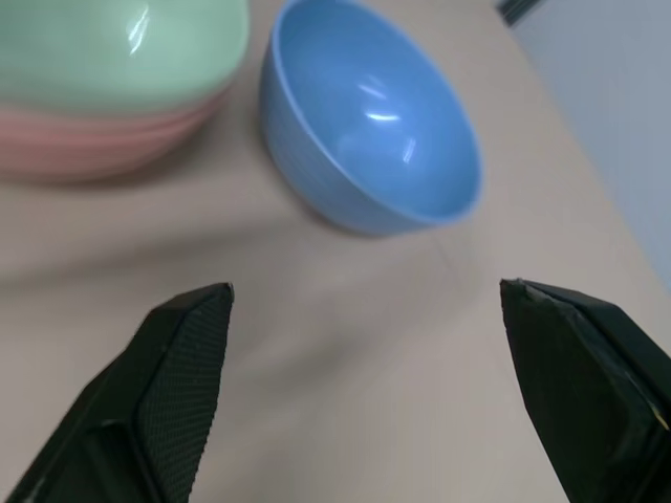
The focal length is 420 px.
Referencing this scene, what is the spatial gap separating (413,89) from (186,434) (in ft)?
0.865

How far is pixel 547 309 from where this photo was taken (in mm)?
75

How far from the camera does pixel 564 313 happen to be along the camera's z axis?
0.230 ft

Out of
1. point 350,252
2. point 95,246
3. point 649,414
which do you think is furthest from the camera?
point 350,252

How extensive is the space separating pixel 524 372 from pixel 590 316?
22mm

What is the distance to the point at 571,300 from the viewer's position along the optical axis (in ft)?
0.235

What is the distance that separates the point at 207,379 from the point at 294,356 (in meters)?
0.118

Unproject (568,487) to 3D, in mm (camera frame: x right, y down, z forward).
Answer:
(40, 40, 69)

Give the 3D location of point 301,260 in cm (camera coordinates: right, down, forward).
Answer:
(-1.5, 0.5, 22.1)

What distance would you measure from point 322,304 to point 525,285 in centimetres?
14.1

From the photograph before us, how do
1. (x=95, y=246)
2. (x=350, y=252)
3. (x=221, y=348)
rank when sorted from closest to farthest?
(x=221, y=348) < (x=95, y=246) < (x=350, y=252)

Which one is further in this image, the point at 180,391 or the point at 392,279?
the point at 392,279

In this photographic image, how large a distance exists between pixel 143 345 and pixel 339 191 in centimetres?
13.1

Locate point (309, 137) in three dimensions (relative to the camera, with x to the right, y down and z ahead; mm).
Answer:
(-8, -47, 170)

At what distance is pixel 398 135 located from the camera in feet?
0.924

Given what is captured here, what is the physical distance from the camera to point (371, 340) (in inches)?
9.01

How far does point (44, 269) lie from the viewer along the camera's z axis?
15.3 centimetres

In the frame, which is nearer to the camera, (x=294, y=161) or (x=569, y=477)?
(x=569, y=477)

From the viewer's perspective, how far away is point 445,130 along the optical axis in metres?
0.276

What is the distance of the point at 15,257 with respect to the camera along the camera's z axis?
14.9 centimetres

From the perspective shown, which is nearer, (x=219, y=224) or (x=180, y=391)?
(x=180, y=391)

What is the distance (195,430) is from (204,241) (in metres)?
0.128

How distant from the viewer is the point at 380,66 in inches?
10.75
